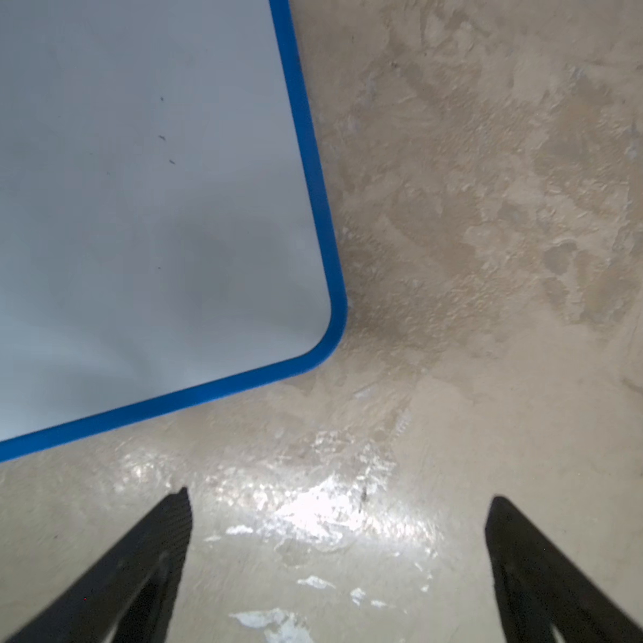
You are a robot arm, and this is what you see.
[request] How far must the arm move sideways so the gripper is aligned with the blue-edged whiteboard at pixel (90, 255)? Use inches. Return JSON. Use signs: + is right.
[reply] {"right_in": -2.9}
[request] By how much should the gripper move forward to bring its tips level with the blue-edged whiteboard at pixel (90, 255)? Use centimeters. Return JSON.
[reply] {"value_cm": 4.1}
